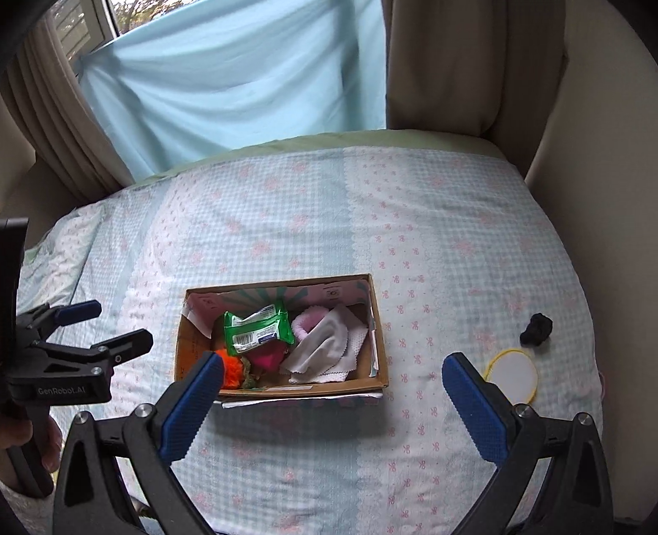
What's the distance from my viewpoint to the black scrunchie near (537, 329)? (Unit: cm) about 34.2cm
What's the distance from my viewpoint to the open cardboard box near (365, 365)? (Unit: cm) about 39.5cm
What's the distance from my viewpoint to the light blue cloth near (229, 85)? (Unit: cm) about 75.1cm
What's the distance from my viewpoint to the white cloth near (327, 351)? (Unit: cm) about 38.1cm
